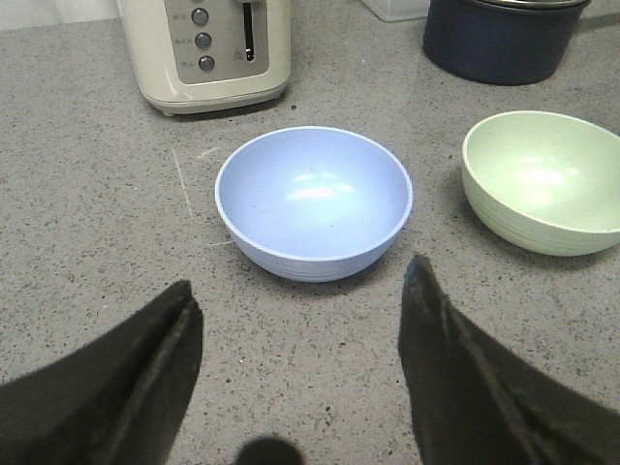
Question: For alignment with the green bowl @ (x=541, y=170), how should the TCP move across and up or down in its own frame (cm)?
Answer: Right: 18.9 centimeters, down: 3.1 centimeters

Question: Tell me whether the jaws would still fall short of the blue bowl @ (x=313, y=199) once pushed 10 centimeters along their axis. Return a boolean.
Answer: True

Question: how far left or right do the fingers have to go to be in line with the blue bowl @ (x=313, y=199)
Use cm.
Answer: Right: 0.6 centimeters

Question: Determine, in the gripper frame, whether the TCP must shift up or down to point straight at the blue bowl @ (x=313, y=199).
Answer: Down

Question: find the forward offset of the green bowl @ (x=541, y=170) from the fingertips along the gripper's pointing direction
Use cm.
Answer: 27.4 centimeters

